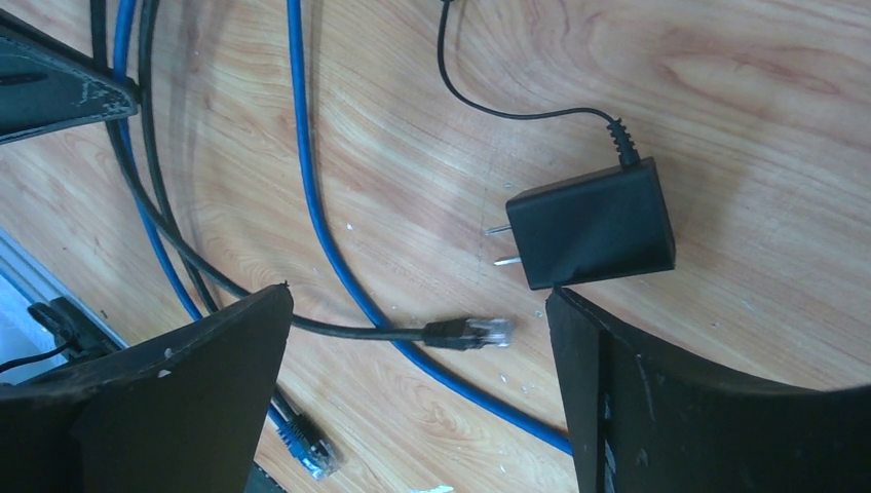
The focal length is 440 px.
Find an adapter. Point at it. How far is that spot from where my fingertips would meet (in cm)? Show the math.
Where the fingertips would meet: pixel (413, 297), depth ~ 14.9 cm
Adapter: pixel (591, 225), depth ~ 14.3 cm
Forward = object depth - fingertip depth = 14.3 - 14.9 = -0.6 cm
Right of the fingertips ~ 5.8 cm
Down from the fingertips ~ -2.4 cm
Distance = sqrt(forward**2 + right**2 + down**2) = sqrt((-0.6)**2 + 5.8**2 + (-2.4)**2) = 6.3 cm
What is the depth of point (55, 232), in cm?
40.3
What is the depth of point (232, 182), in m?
0.263
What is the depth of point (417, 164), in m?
0.198
